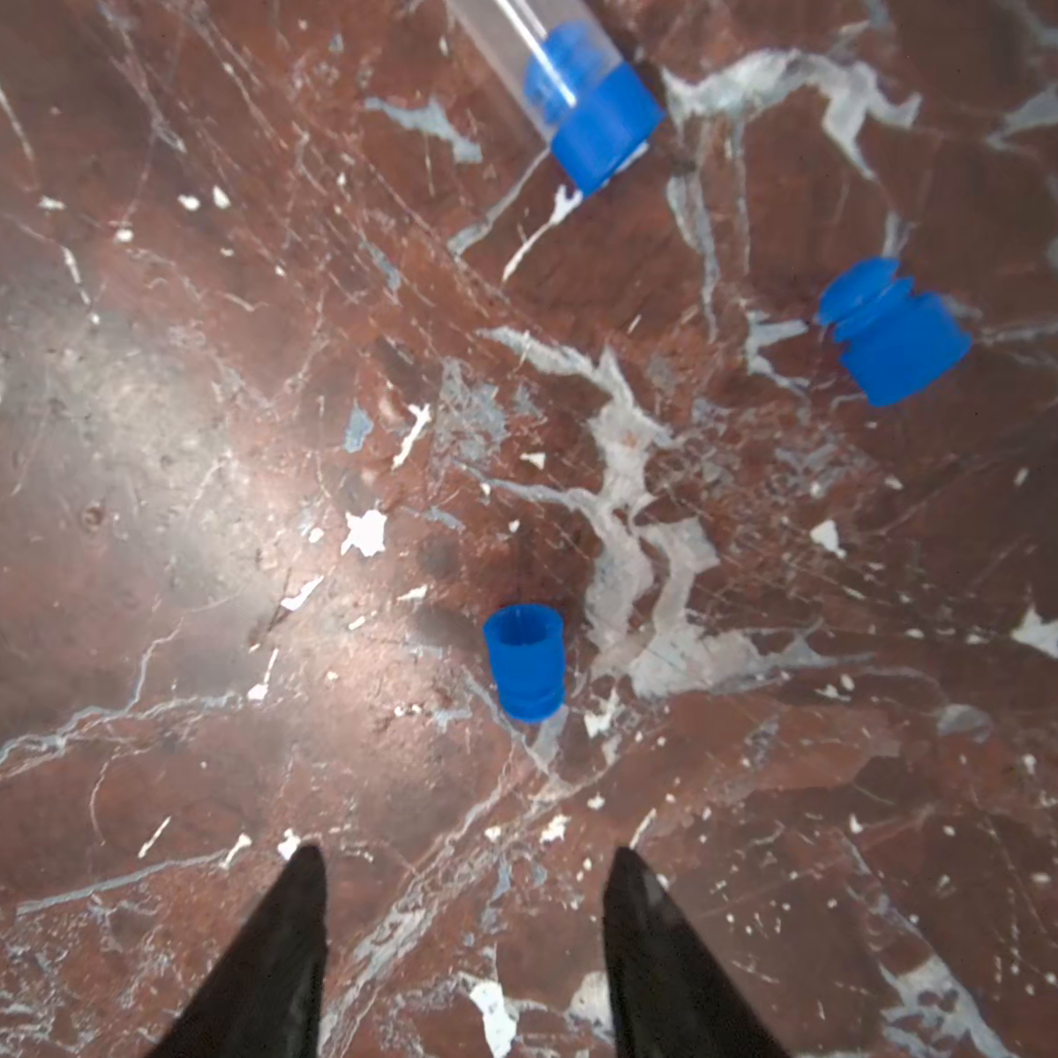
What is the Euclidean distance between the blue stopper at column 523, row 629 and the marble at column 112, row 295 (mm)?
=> 103
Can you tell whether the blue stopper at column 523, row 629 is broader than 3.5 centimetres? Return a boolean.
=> false
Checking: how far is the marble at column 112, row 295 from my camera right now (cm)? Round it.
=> 12
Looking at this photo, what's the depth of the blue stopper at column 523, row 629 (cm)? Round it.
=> 12
